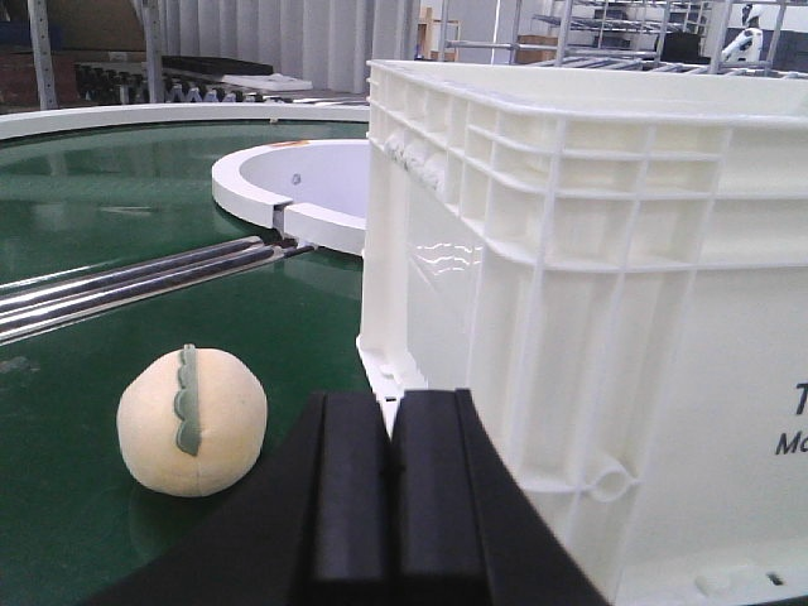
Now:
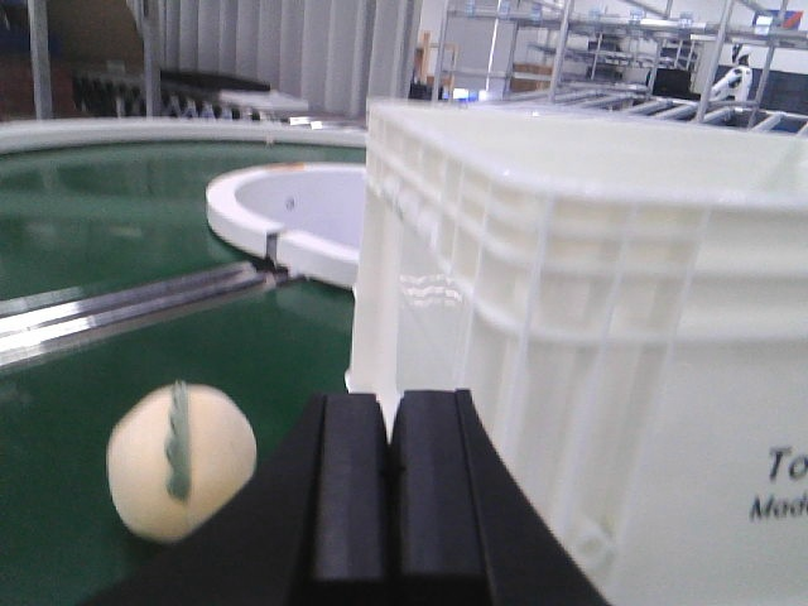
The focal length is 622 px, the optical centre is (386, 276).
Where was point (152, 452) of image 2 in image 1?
[161, 410]
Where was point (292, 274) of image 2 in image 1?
[300, 245]
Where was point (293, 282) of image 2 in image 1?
[301, 252]
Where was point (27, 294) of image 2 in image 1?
[37, 275]
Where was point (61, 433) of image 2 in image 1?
[73, 403]
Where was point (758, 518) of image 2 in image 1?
[784, 452]
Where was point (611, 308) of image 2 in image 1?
[629, 236]
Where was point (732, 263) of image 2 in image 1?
[756, 184]
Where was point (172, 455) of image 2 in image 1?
[181, 411]
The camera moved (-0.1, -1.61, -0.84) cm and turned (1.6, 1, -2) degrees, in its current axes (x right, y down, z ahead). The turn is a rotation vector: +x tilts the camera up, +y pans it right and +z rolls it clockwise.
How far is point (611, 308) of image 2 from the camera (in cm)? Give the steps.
Same point in image 1: (629, 236)
Lens distortion: small
With the camera's turn undone = (629, 236) rotated by (-1.6, -1, 2) degrees = (617, 262)
Disparity in y = 262 - 308 = -46 px
Pixels from centre = 262 - 276 = -14 px
Depth = (focal length * move down - pixels from centre * move ahead) / disparity = (622 * (-1.61) - (-14) * (-0.84)) / (-46) = (-1001.42 - 11.76) / (-46) = -1013.18 / (-46) = 22.0 cm
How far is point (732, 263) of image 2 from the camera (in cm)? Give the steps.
Same point in image 1: (756, 184)
Lens distortion: small
With the camera's turn undone = (756, 184) rotated by (-1.6, -1, 2) degrees = (743, 215)
Disparity in y = 215 - 263 = -48 px
Pixels from centre = 215 - 276 = -61 px
Depth = (focal length * move down - pixels from centre * move ahead) / disparity = (622 * (-1.61) - (-61) * (-0.84)) / (-48) = (-1001.42 - 51.24) / (-48) = -1052.66 / (-48) = 21.9 cm
